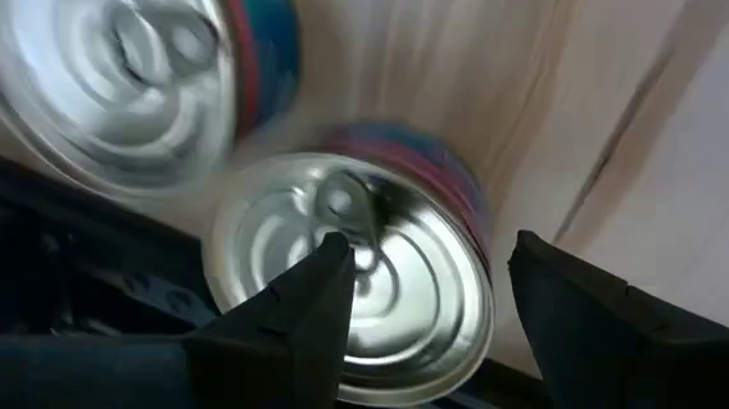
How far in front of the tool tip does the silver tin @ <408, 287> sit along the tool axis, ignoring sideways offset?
0.6 cm.
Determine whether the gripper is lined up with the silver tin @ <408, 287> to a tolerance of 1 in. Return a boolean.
True
